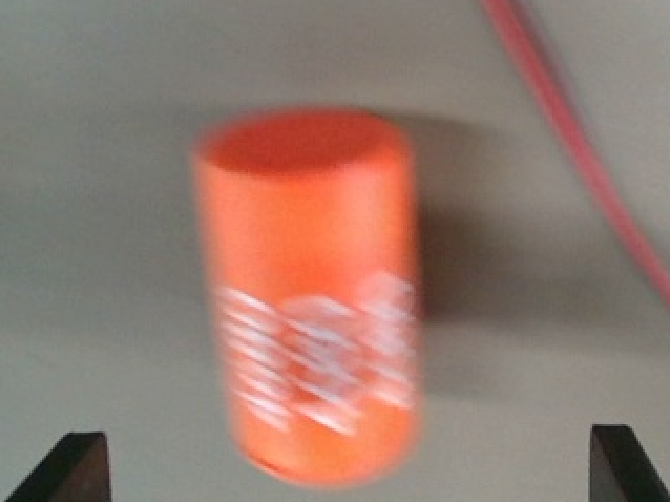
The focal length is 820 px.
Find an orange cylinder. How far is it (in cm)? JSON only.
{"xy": [307, 194], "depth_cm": 17.1}
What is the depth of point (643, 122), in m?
0.196
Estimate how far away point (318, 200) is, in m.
0.172
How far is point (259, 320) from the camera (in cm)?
18.4
